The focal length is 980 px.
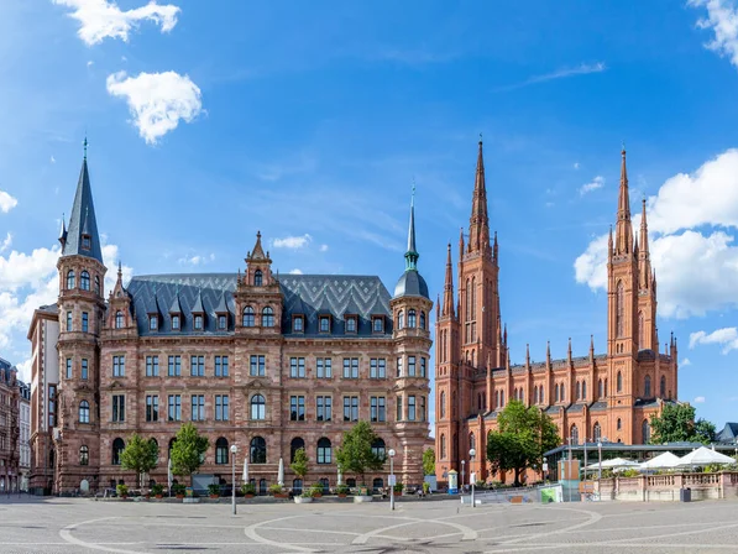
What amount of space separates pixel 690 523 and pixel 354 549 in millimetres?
12833

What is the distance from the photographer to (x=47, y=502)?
69359mm

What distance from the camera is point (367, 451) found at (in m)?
77.6

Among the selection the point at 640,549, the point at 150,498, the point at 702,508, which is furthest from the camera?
the point at 150,498

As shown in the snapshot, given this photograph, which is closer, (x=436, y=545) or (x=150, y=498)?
(x=436, y=545)

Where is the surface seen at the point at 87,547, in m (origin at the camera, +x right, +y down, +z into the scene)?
(-8.75, 8.39, 30.56)

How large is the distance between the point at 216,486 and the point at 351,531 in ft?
120

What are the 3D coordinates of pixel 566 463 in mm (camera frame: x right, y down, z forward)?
(15415, 14508, 76696)

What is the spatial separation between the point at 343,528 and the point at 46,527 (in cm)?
1199

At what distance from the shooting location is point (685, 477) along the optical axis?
52822 millimetres

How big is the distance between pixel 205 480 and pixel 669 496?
39.0 meters

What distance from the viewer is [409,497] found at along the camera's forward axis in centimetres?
7425

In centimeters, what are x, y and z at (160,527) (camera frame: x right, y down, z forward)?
(-859, 1030, 4046)

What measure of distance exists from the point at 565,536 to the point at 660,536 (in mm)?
3134

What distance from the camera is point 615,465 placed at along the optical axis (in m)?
76.6

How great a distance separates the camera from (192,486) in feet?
257

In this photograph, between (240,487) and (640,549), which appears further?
(240,487)

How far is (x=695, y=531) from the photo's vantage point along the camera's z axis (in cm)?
3165

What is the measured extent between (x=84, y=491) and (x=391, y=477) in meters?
33.4

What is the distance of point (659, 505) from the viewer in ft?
161

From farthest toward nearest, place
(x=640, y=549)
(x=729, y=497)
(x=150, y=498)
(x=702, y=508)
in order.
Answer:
(x=150, y=498) > (x=729, y=497) > (x=702, y=508) > (x=640, y=549)

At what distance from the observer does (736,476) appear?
5176 centimetres

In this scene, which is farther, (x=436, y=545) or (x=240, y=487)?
(x=240, y=487)
